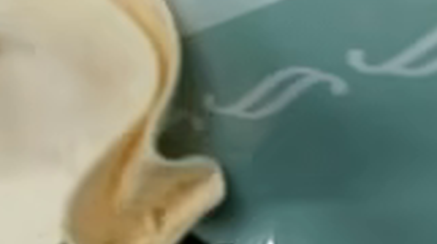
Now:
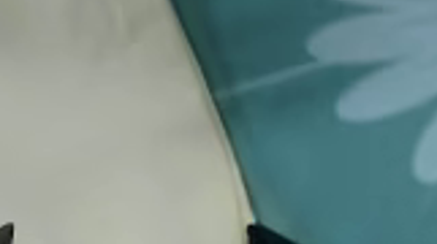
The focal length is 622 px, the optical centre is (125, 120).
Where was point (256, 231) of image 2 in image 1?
on the gripper
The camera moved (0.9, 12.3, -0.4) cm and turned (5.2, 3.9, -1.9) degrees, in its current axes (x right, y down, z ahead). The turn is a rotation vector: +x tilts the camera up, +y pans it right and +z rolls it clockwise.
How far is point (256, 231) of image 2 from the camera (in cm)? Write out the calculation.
In image 1: it moves with the camera, so can't triangulate
Depth by eye: about 18.8 cm
